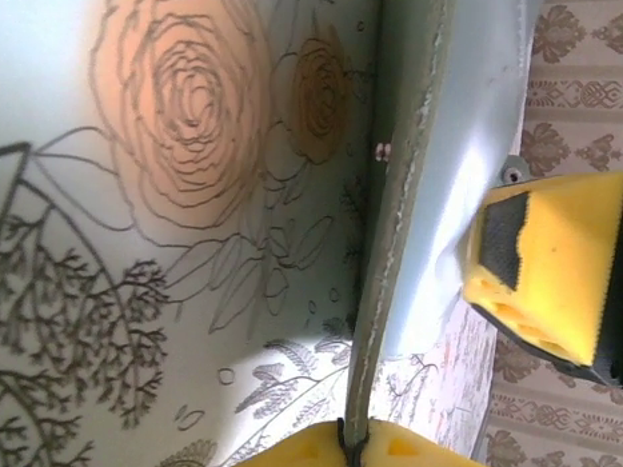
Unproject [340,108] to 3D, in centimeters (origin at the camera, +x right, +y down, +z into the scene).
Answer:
(0.7, -2.9, 12.4)

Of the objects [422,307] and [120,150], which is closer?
[120,150]

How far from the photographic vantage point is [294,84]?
10.3 cm

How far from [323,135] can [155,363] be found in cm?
6.4

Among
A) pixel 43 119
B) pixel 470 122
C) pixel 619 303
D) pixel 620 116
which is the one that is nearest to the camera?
pixel 43 119

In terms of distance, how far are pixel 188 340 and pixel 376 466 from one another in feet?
0.112

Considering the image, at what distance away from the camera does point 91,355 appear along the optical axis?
0.064 metres

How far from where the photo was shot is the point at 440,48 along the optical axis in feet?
0.265

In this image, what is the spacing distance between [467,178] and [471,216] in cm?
1.1

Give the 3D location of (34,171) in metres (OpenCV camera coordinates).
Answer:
(-0.029, -0.006, 0.055)

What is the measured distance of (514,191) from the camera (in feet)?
0.447

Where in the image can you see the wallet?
(424, 138)

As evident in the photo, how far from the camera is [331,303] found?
0.436ft

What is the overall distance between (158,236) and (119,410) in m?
0.024

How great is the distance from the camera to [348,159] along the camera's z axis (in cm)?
13.2

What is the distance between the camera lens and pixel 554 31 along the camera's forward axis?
2.070ft

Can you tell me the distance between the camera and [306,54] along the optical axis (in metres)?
0.106

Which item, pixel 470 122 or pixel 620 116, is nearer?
pixel 470 122
